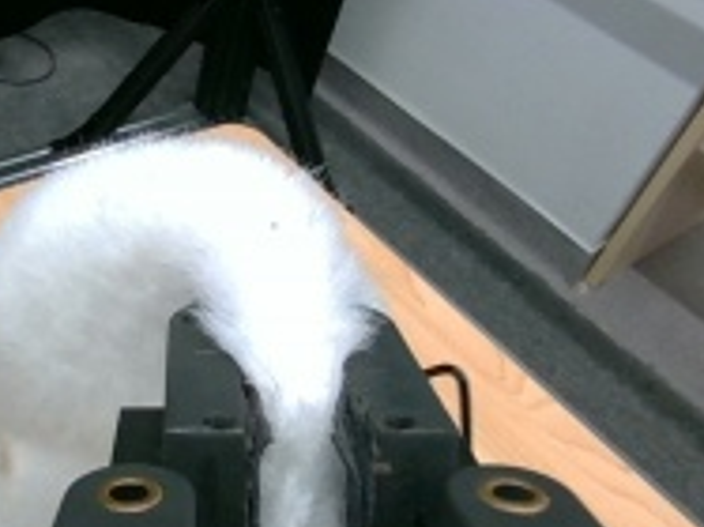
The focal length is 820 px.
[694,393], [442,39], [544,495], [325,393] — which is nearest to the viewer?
[544,495]

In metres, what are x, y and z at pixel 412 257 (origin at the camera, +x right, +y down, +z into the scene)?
(0.102, -0.009, 1.530)

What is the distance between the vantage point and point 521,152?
1594mm

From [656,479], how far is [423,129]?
2.580 feet

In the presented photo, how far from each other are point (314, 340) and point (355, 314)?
1.3cm

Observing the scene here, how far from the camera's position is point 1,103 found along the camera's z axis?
1.59 m

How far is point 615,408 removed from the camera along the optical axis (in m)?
1.40

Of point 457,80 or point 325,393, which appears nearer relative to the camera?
point 325,393

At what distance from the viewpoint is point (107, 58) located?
1.81 metres

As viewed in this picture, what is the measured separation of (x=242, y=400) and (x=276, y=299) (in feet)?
0.09

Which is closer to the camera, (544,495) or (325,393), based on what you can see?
(544,495)

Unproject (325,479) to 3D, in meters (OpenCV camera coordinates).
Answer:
(-0.003, 0.023, 0.088)

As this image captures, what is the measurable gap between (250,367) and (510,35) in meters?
1.52

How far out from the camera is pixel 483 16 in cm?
155.1

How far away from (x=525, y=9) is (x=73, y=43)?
0.97m

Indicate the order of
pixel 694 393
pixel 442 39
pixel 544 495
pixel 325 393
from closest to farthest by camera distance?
pixel 544 495 → pixel 325 393 → pixel 694 393 → pixel 442 39

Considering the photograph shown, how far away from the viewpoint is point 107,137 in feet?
4.97

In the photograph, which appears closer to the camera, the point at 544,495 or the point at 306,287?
the point at 544,495

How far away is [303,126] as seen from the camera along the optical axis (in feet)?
4.98

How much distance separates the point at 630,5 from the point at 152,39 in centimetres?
105.1

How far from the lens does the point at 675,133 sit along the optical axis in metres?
1.40

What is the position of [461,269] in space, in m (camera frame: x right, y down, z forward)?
(0.189, 0.012, 1.545)

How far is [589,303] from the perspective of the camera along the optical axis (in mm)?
1566
